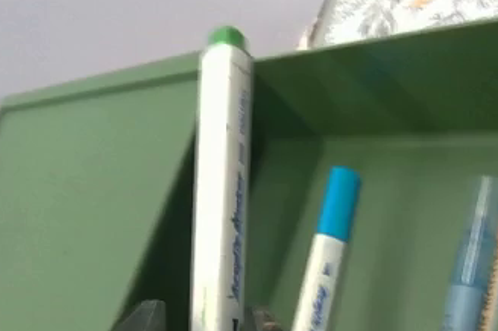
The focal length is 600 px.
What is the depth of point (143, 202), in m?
0.217
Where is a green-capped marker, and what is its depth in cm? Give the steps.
Location: (225, 63)
Endpoints: (193, 268), (245, 270)
Apparent size = √((245 − 193)² + (270 − 268)²) = 52 px
True size ≈ 1.3 cm
Depth = focal length × true size / apparent size = 600 × 1.3 / 52 = 15.0 cm
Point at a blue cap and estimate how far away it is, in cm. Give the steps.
Location: (339, 201)
Endpoints: (332, 236), (346, 168)
Apparent size = √((346 − 332)² + (236 − 168)²) = 69 px
True size ≈ 2.8 cm
Depth = focal length × true size / apparent size = 600 × 2.8 / 69 = 24.3 cm
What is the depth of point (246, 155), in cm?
15.7
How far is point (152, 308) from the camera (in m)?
0.136
